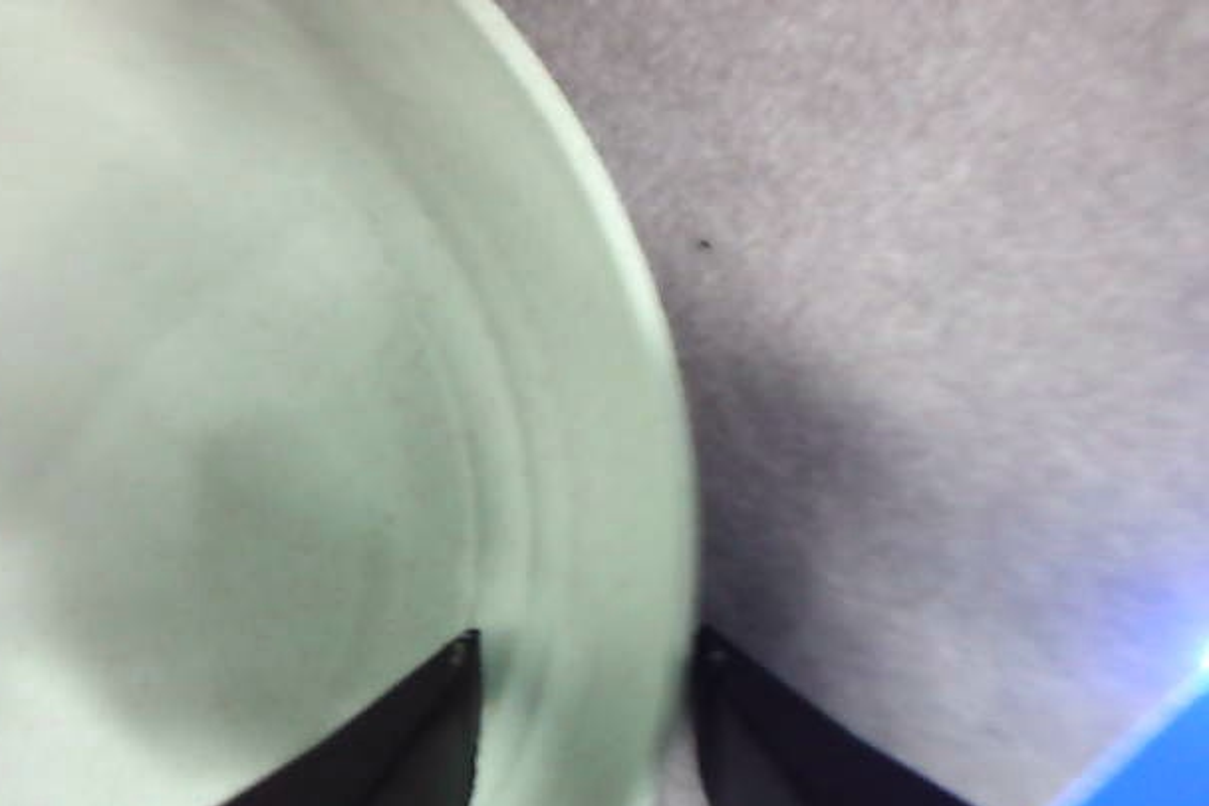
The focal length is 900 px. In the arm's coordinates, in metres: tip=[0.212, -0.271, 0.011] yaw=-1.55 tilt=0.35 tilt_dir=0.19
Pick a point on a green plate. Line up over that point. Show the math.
Green plate: at (310, 382)
Spot straight below the gripper: (587, 660)
Offset right in the picture ≈ -0.040 m
Offset up in the picture ≈ 0.041 m
Picture right, in the arm's axes = (cos(yaw), sin(yaw)) = (cos(-1.55), sin(-1.55)) = (0.021, -1.000)
Picture up, in the arm's axes = (-sin(yaw), cos(yaw)) = (1.000, 0.021)
Move = offset right · picture right + offset up · picture up = -0.040 · (0.021, -1.000) + 0.041 · (1.000, 0.021) = (0.040, 0.041) m
Target = tip + move = (0.212, -0.271) + (0.040, 0.041) = (0.252, -0.230) m
Distance to move = √(0.040² + 0.041²) = 0.057 m
Lined up before the move (within 0.02 m)? 0.057 ≥ 0.02, so no
